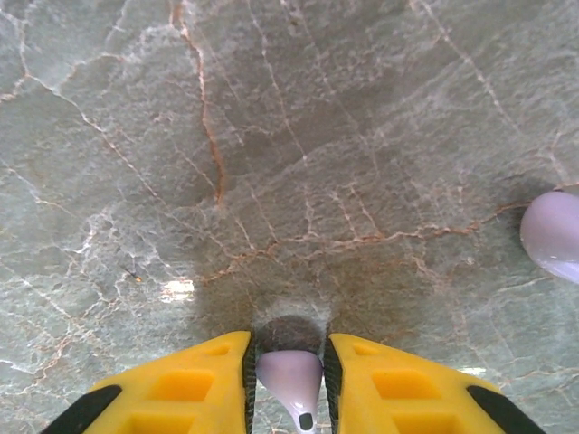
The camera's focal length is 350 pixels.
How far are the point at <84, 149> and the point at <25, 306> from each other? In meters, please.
0.049 m
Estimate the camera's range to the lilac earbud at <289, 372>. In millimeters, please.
85 mm
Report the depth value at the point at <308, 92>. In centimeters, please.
6.6 cm
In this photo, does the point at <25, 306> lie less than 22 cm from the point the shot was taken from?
Yes
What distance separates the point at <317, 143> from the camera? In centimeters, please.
7.0 cm
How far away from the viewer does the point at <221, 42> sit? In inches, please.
2.5 in
